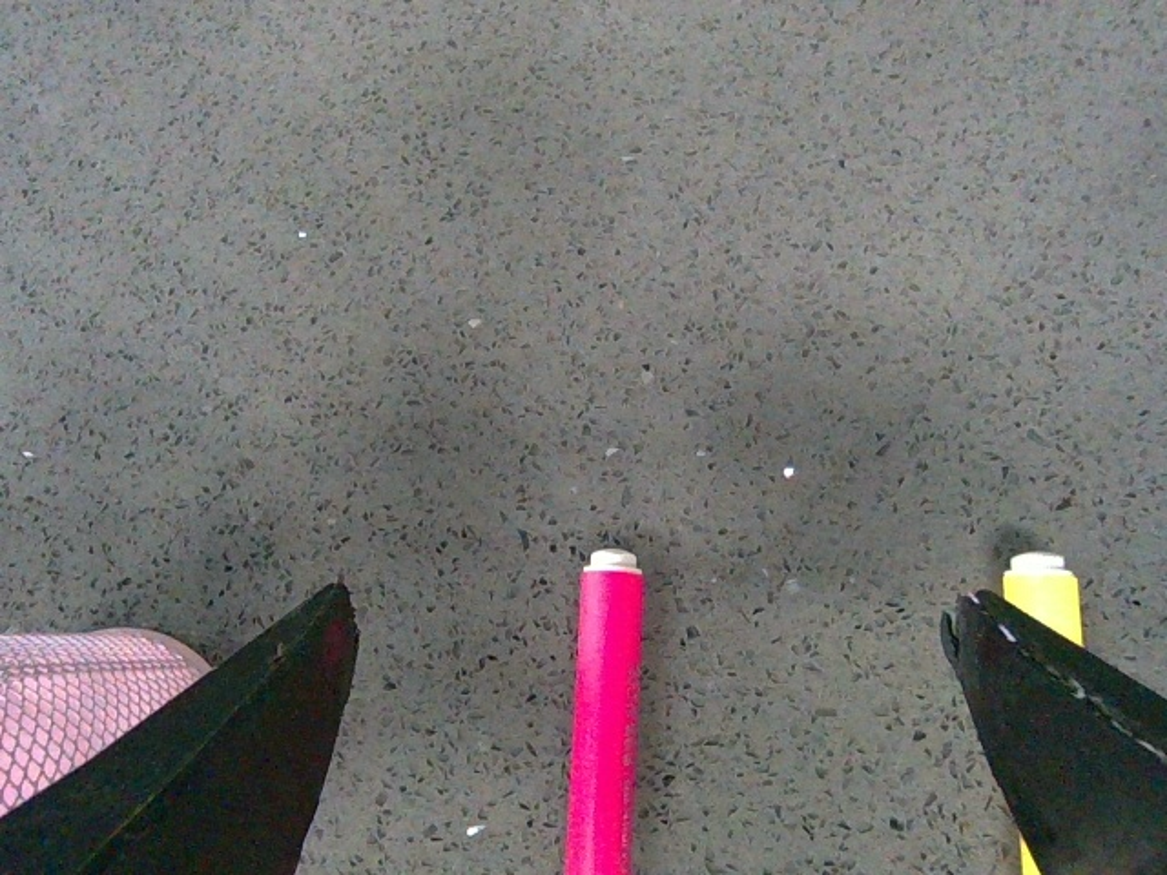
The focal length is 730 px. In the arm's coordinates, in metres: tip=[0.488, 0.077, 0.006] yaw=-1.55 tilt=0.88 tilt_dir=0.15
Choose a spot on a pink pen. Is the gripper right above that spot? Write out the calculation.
Pink pen: at (602, 812)
Where the gripper would land: (664, 653)
Gap right in the image ≈ -0.014 m
Gap up in the image ≈ -0.036 m
Image right, in the arm's axes = (cos(yaw), sin(yaw)) = (cos(-1.55), sin(-1.55)) = (0.021, -1.000)
Image up, in the arm's axes = (-sin(yaw), cos(yaw)) = (1.000, 0.021)
Move = gap right × image right + gap up × image up = -0.014 × (0.021, -1.000) + (-0.036) × (1.000, 0.021) = (-0.036, 0.013) m
Target = tip + move = (0.488, 0.077) + (-0.036, 0.013) = (0.452, 0.090) m
Length of the move = √((-0.036)² + 0.013²) = 0.038 m
Lined up (within 0.02 m)? 0.038 ≥ 0.02, so no
